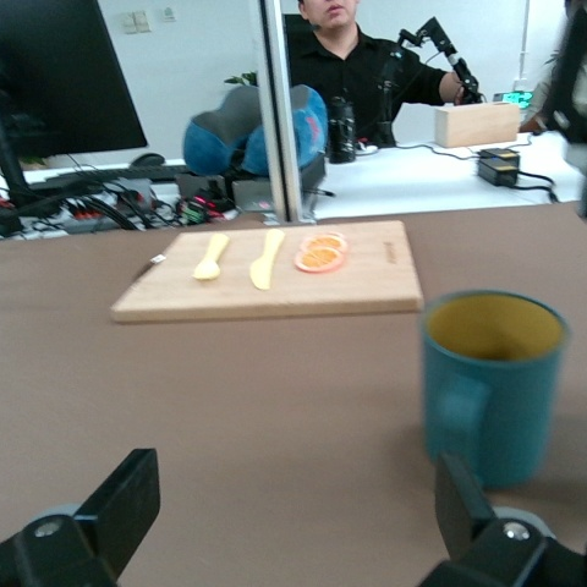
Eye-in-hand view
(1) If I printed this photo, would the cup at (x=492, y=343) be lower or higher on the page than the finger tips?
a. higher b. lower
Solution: a
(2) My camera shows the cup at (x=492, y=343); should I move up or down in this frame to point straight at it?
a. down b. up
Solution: b
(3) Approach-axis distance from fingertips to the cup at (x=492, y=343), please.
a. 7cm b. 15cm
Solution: b
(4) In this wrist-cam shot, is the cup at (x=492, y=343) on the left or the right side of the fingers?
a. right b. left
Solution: a
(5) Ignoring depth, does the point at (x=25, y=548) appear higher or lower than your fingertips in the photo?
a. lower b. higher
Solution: a
